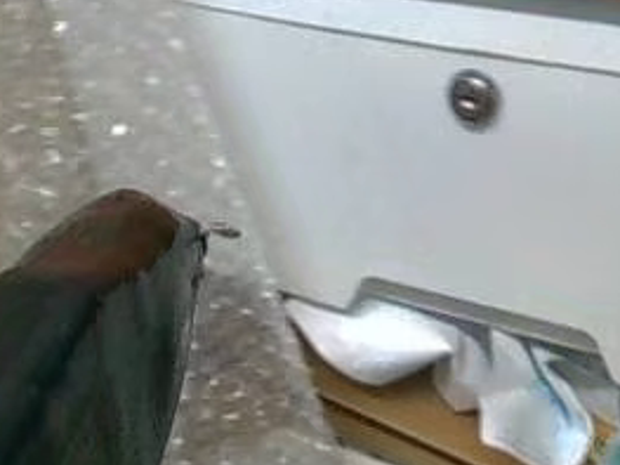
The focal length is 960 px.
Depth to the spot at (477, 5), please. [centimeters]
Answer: Roughly 32.4 centimeters from the viewpoint.
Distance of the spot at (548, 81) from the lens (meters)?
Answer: Approximately 0.326 meters.
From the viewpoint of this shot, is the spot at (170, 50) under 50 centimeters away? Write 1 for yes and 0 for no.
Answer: 1
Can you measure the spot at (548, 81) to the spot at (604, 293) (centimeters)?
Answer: Close to 9.6 centimeters.
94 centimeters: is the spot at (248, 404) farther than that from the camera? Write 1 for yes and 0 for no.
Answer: 0
